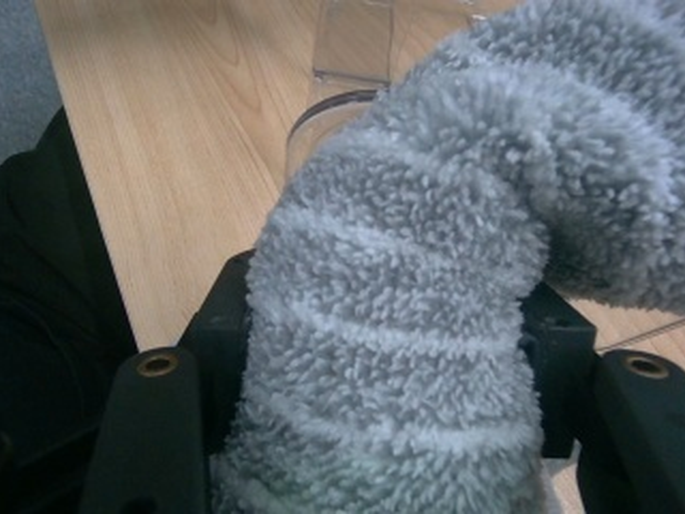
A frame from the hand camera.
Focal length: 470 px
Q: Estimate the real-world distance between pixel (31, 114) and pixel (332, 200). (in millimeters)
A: Approximately 1172 mm.
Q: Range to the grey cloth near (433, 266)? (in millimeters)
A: 69 mm.
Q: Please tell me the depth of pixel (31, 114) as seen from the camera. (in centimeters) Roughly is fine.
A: About 98 cm.
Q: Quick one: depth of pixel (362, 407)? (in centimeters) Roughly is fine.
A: Roughly 7 cm from the viewpoint.
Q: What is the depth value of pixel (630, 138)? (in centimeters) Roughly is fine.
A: Maybe 6 cm.
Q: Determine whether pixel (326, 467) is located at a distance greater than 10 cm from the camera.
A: No
